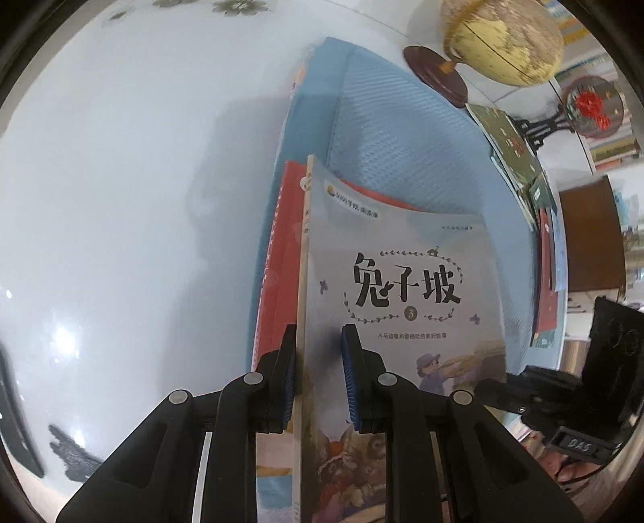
nearer of the spot at pixel (466, 198) and the spot at pixel (284, 299) = The spot at pixel (284, 299)
camera-nearest of the spot at pixel (434, 181) and the spot at pixel (509, 316) = The spot at pixel (434, 181)
the spot at pixel (179, 274) z distance from camera = 0.143 m
the spot at pixel (152, 184) depth = 0.140 m
the spot at pixel (467, 380) → the spot at pixel (179, 274) length = 0.213 m
the spot at pixel (467, 380) z distance from camera = 0.144 m
the spot at pixel (434, 181) → the spot at pixel (284, 299) length = 0.192 m
